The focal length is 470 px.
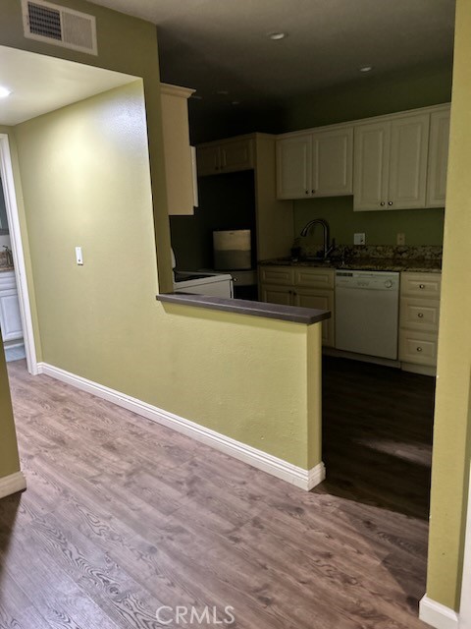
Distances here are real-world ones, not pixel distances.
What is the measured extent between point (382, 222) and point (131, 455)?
308cm

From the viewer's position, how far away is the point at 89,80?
8.68ft

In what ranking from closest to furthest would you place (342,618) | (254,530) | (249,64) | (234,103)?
(342,618) < (254,530) < (249,64) < (234,103)

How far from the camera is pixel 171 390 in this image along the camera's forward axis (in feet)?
9.87

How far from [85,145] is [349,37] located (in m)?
1.85

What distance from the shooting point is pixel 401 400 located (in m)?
3.36

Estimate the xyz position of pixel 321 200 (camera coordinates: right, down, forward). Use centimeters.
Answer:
(87, -116, 480)

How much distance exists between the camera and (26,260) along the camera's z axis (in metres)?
4.01

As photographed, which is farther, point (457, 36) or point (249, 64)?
point (249, 64)

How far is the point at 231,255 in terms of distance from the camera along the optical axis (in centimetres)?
488

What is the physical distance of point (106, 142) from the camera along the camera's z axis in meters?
2.99

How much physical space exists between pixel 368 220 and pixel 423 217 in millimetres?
520

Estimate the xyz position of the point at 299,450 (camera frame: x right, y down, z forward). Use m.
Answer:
(0.32, 0.67, 2.33)

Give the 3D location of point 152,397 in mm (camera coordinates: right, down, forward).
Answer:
(-554, 554, 3164)

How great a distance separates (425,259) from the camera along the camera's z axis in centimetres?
417

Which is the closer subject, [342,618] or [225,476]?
[342,618]

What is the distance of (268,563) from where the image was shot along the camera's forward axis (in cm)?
185

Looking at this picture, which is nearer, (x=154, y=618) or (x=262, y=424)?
(x=154, y=618)

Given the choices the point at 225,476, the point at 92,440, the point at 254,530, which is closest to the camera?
the point at 254,530

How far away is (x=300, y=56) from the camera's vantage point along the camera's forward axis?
335cm

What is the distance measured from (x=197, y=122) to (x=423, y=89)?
7.78 feet

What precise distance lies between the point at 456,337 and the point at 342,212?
3513mm

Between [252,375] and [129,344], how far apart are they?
3.69ft
